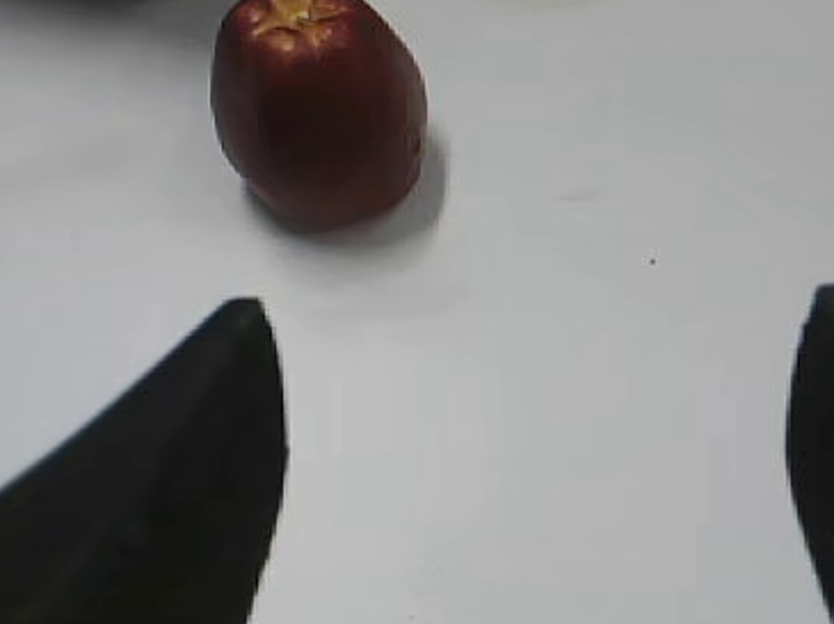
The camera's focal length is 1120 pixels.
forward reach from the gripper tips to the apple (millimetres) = 243
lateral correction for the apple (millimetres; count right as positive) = -70
